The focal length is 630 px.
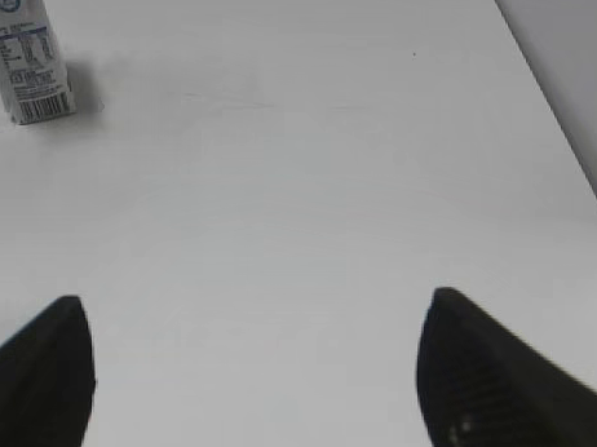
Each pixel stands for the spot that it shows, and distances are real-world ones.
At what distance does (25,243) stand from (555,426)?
1.147ft

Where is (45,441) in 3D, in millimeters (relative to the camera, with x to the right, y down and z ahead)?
(-38, 33, 95)

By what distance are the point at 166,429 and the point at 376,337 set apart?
0.394ft

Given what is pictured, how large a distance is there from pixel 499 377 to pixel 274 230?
0.301 meters

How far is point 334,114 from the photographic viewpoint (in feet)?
1.497

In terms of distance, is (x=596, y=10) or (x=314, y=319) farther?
(x=596, y=10)

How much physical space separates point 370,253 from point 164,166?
0.146 metres

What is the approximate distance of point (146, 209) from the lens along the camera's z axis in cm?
39.2

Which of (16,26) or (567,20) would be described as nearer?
(16,26)

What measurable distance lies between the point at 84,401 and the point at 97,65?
1.330ft

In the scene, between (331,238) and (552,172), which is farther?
(552,172)

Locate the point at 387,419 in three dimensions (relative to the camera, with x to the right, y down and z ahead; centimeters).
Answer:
(4.4, 9.7, 32.1)

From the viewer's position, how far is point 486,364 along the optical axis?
95 mm

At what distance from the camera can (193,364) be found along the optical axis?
33.1cm

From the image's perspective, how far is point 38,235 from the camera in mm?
374

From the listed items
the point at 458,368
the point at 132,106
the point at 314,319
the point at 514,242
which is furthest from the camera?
the point at 132,106

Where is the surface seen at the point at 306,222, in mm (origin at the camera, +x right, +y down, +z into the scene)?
(5, 0, 394)

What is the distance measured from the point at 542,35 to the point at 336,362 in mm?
325

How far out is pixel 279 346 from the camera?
1.120 ft

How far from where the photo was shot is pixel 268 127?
1.455ft

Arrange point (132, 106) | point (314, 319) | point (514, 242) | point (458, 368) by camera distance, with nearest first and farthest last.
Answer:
point (458, 368)
point (314, 319)
point (514, 242)
point (132, 106)

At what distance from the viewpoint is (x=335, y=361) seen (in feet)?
1.110

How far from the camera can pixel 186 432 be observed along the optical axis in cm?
30.9
